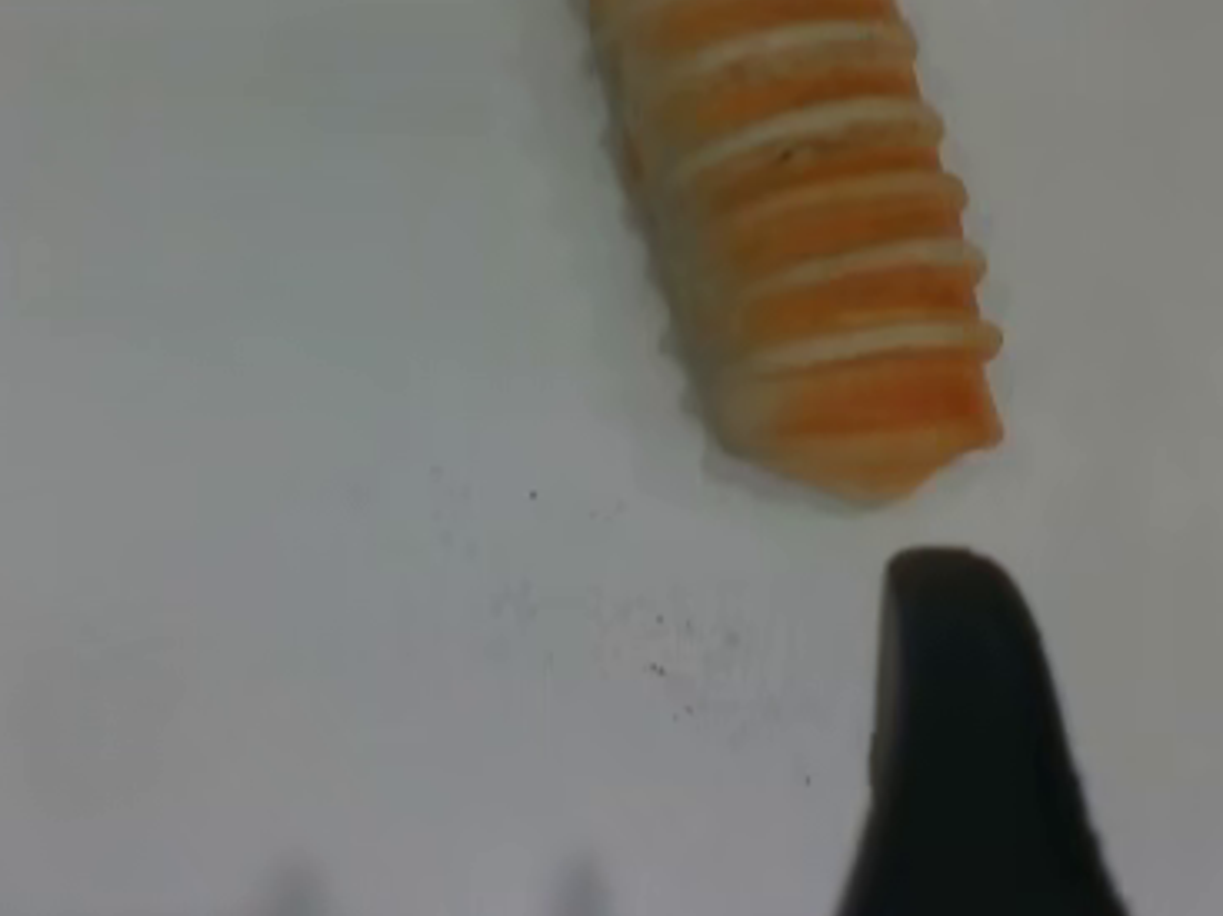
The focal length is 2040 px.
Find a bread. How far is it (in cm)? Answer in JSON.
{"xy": [801, 201], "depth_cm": 35.8}
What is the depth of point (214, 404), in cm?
36.7
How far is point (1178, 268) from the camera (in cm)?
40.6
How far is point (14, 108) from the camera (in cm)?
38.5
